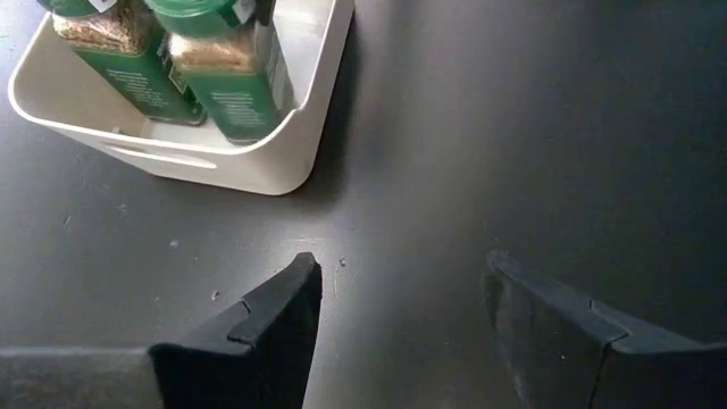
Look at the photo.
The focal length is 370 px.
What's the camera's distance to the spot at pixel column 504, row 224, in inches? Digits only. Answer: 9.0
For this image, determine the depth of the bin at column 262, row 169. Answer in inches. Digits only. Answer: 7.3
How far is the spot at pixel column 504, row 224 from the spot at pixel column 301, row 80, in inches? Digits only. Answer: 6.7
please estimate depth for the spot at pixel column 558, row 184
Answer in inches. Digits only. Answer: 9.3
